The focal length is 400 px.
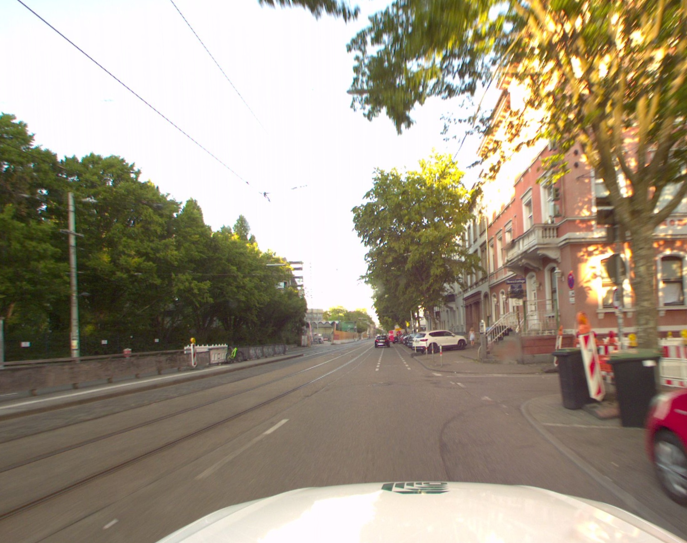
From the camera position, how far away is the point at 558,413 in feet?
19.9

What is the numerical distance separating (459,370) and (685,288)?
1010 cm

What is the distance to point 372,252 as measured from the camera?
1183 inches

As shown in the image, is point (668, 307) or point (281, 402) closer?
point (281, 402)

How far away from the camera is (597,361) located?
5.44m

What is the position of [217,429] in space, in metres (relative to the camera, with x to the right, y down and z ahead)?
(-2.10, 2.65, 6.94)

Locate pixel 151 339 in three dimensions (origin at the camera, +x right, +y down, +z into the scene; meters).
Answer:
(-15.71, 5.81, 36.36)

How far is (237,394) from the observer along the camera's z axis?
37.4 ft

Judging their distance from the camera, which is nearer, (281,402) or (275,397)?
(281,402)

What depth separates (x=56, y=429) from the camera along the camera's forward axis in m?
8.15

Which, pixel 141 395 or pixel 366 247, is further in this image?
pixel 366 247

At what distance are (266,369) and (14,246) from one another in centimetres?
1450

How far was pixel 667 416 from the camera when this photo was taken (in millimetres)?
2814

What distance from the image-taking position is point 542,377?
36.1 feet

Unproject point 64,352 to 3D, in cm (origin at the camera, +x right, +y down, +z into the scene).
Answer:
(-1711, 524, 2794)

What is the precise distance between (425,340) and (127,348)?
22.3 metres

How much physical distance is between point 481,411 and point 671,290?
13497 mm

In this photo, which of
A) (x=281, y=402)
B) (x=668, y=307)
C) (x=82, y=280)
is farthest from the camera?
(x=82, y=280)

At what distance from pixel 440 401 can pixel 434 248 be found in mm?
19153

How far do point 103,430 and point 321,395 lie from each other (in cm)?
444

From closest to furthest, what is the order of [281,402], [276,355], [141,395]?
[281,402] → [141,395] → [276,355]

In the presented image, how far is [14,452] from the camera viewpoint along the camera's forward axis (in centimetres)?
630

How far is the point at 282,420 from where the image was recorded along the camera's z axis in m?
7.33
